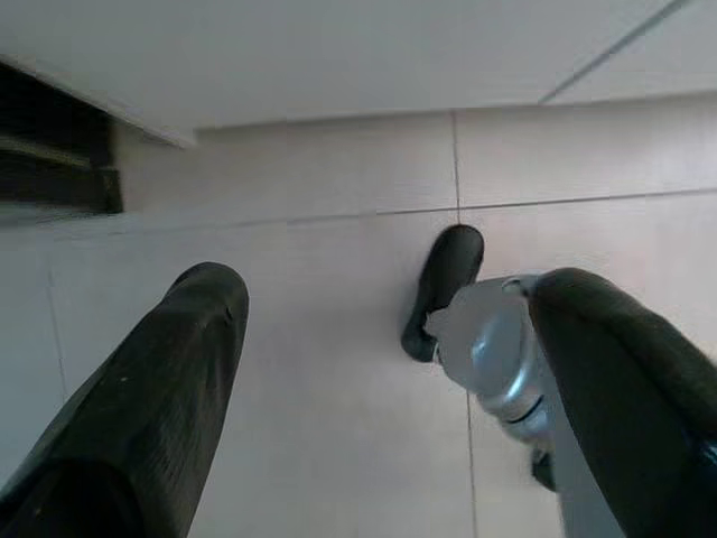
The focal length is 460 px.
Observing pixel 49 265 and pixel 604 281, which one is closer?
pixel 604 281

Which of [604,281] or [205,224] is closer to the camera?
[604,281]

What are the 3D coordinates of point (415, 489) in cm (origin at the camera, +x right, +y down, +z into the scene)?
(7.4, 31.1, 63.8)

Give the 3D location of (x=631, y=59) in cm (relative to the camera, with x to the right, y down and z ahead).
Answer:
(22.2, -17.1, 37.5)

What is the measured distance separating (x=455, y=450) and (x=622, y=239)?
365 millimetres

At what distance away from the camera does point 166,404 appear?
6.0cm

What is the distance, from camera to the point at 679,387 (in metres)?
0.06

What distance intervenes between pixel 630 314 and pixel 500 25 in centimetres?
27.7

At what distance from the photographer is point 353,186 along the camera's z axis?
600mm

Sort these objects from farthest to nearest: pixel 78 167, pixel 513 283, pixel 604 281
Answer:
pixel 78 167
pixel 513 283
pixel 604 281

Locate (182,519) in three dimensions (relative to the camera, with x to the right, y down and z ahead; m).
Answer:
(-0.027, 0.038, 0.068)

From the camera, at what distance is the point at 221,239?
60.6 cm

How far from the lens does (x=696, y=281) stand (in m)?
0.62

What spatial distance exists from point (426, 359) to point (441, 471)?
0.17 m

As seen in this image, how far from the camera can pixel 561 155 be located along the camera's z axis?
1.948 ft

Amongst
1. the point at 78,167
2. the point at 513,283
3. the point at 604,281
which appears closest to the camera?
the point at 604,281

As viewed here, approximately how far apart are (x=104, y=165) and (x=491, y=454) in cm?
65.0

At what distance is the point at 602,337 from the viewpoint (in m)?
0.07

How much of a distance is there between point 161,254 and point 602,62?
0.55m

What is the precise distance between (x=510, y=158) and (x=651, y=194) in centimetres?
19.6

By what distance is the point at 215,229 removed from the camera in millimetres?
605

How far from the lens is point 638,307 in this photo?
78 millimetres
